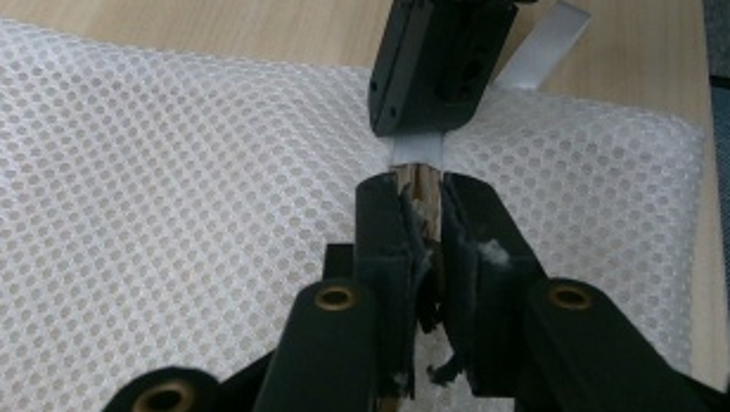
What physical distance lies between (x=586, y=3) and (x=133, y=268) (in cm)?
15.1

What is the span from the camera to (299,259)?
12.7cm

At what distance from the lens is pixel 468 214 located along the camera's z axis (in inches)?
3.29

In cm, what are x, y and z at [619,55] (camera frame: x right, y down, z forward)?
(7.5, -4.4, 14.7)

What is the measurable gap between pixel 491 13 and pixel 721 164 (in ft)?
0.47

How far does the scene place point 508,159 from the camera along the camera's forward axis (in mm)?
129

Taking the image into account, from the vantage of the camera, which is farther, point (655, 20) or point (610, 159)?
point (655, 20)

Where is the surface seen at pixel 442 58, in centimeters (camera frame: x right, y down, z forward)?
(1.7, -3.3, 11.4)

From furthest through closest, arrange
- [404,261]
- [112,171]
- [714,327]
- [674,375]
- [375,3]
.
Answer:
[375,3] > [112,171] > [714,327] > [404,261] > [674,375]

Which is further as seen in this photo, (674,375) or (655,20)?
(655,20)

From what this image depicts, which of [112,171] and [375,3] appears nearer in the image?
[112,171]

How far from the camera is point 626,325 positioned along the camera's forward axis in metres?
0.06

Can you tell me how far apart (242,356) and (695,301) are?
0.10m

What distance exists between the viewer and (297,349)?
0.202 ft

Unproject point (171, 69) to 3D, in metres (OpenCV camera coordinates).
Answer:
(-0.057, -0.040, 0.151)

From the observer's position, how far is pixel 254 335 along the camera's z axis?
0.12m

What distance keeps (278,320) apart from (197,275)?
0.077ft

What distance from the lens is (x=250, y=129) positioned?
141 millimetres

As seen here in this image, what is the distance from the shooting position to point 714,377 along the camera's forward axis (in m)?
0.11

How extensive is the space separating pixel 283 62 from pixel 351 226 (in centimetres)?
5.6

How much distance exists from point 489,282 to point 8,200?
0.13 meters

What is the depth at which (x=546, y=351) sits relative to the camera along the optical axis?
63 millimetres

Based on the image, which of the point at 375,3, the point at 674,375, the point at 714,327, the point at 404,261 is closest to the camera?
the point at 674,375
